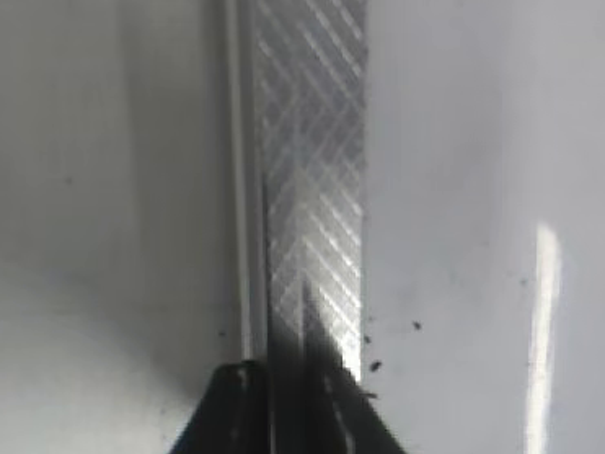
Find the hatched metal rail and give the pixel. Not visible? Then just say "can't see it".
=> 312,95
